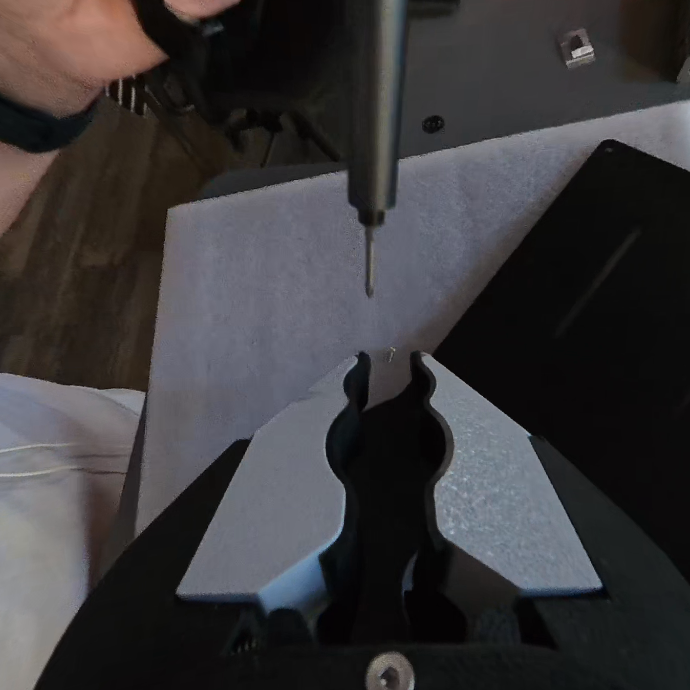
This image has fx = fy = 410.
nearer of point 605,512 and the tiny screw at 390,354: Point 605,512
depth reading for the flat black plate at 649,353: 0.151m
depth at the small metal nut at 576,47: 0.650m
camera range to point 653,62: 0.601m
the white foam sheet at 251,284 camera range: 0.232m
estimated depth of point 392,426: 0.172m
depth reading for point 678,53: 0.584m
